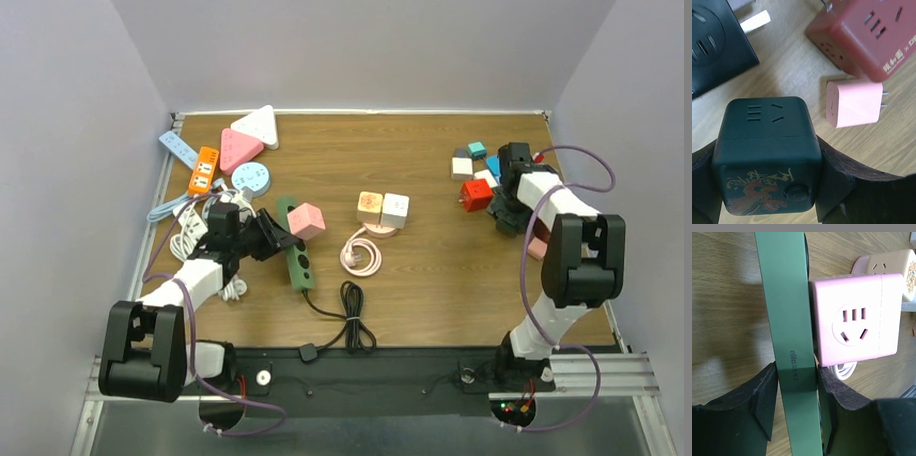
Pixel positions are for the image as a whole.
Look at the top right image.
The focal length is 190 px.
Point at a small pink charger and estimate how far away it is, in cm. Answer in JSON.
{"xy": [855, 103], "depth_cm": 17.1}
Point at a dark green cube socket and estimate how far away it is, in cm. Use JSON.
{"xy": [765, 155], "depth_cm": 9.1}
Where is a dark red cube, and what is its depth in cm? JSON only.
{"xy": [871, 31], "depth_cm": 11.9}
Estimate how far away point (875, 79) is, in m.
0.13
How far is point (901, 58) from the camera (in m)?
0.13
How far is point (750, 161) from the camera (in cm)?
9.0
